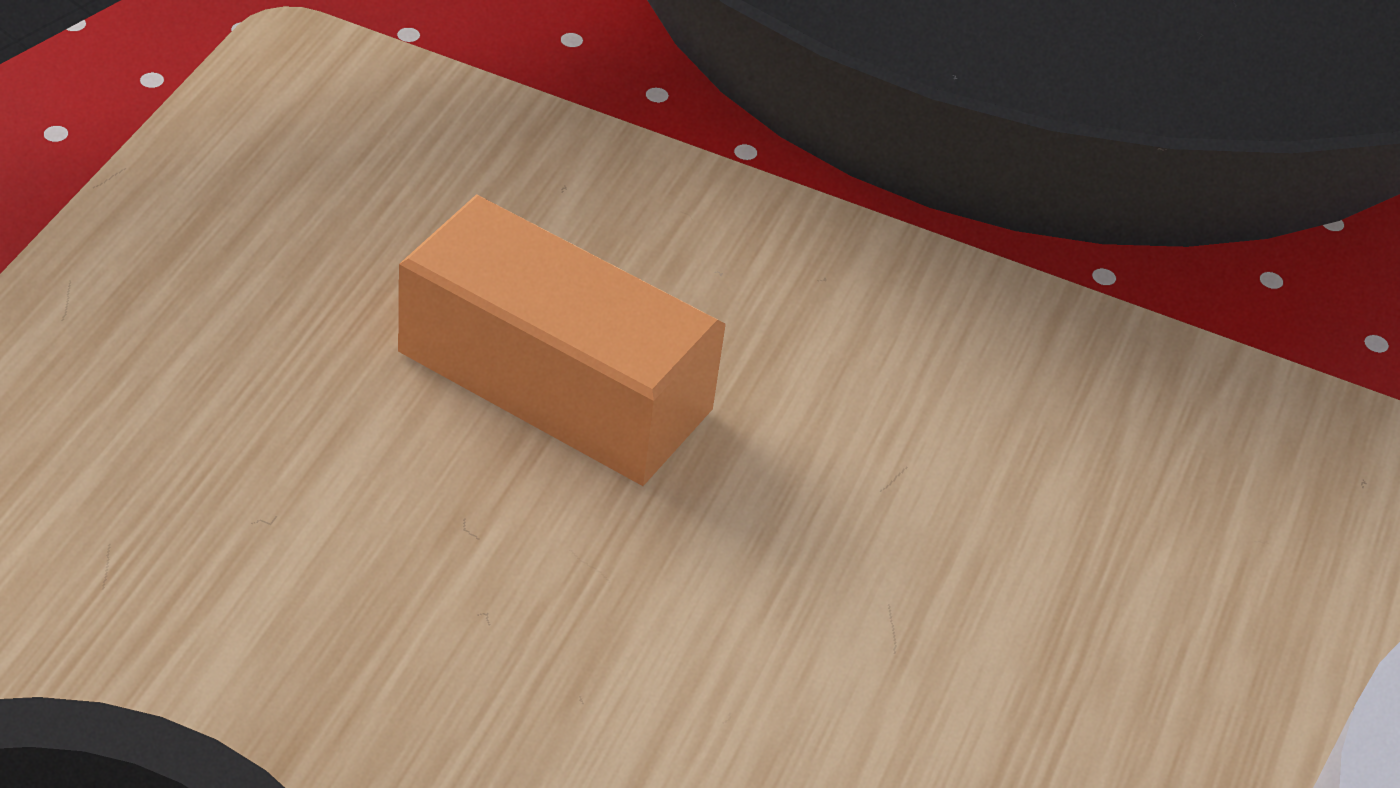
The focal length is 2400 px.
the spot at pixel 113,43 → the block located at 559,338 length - 0.133 metres
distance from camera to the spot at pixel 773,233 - 0.448 metres
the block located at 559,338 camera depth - 0.392 metres
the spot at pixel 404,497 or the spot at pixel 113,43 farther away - the spot at pixel 113,43
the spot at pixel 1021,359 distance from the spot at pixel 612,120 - 0.095 metres
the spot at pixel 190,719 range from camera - 0.362 metres
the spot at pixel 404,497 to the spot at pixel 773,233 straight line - 0.094 metres
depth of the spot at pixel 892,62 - 0.481 metres
